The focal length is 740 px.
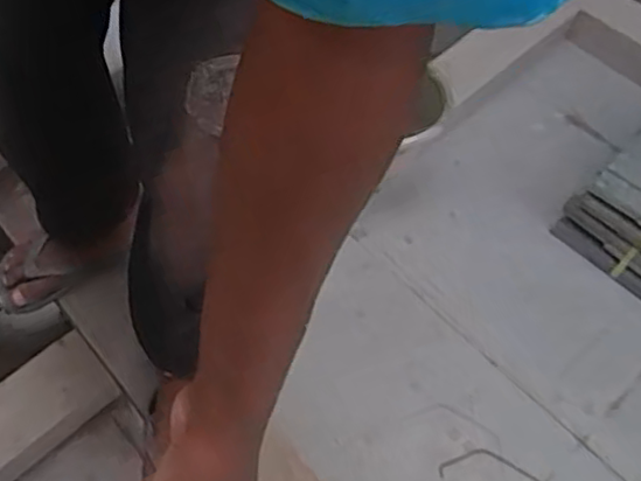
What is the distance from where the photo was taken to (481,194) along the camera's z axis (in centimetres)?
159.6

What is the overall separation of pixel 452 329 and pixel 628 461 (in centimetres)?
33.8

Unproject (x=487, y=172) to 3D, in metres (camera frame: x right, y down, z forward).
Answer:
(0.338, -0.149, 1.639)

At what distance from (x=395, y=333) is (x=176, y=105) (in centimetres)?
96.5

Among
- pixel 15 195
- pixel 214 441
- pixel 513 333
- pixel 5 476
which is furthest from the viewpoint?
pixel 513 333

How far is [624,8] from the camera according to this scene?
1678 millimetres

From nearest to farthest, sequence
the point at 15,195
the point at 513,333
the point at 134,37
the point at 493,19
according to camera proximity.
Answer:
the point at 493,19 → the point at 134,37 → the point at 15,195 → the point at 513,333

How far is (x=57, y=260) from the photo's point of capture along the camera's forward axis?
98.0 cm

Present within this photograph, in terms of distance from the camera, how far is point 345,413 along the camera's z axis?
4.424 ft

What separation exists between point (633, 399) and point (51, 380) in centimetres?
99.5

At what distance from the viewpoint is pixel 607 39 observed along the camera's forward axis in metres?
1.70

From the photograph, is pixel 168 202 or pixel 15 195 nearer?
pixel 168 202

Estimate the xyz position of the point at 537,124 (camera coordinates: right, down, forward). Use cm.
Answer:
(46.1, -26.1, 172.2)

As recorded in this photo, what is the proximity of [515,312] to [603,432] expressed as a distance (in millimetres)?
236

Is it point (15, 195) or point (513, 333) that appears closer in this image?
point (15, 195)

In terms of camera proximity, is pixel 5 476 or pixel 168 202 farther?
pixel 5 476

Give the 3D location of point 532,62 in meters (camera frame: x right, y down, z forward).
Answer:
(0.464, -0.406, 1.754)

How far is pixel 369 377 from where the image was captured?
1.37m

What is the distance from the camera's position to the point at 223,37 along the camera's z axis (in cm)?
45.1

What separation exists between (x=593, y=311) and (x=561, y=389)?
156 millimetres

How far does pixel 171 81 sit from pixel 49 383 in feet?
2.96

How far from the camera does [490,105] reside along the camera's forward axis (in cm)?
175.1

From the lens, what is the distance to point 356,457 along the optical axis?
132.0cm
